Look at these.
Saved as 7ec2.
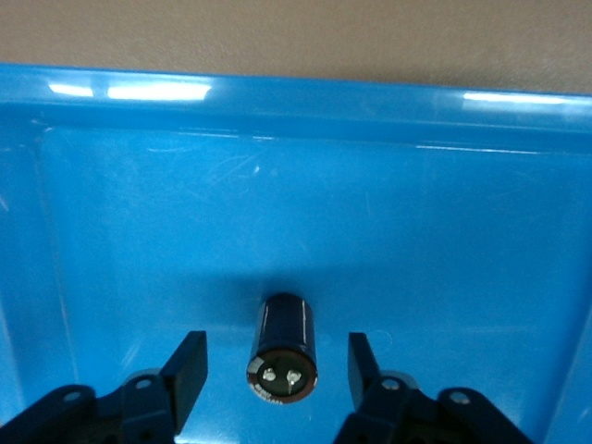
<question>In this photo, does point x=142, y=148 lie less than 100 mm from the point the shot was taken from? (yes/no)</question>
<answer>no</answer>
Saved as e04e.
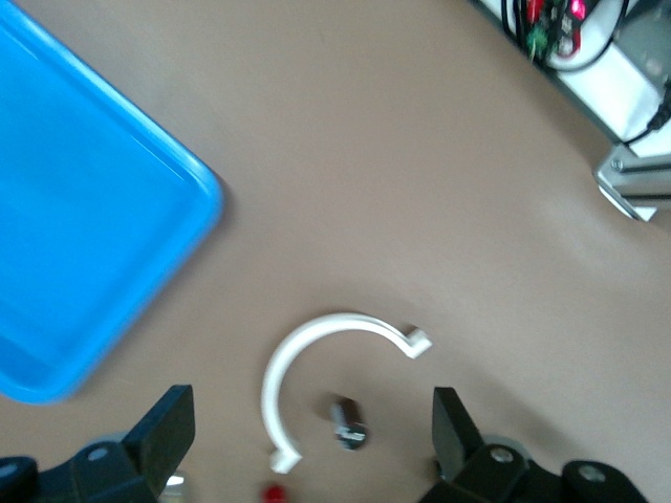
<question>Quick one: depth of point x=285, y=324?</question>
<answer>400 mm</answer>
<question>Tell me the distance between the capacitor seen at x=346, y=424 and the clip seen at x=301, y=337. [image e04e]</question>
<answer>89 mm</answer>
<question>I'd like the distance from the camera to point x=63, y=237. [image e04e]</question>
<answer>364 mm</answer>
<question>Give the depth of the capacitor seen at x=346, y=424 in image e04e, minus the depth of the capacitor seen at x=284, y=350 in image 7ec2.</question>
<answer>222 mm</answer>
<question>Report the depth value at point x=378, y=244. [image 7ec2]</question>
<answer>183 mm</answer>
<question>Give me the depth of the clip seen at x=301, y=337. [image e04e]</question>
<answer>383 mm</answer>
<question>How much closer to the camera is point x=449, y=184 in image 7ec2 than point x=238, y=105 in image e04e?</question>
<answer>195 mm</answer>
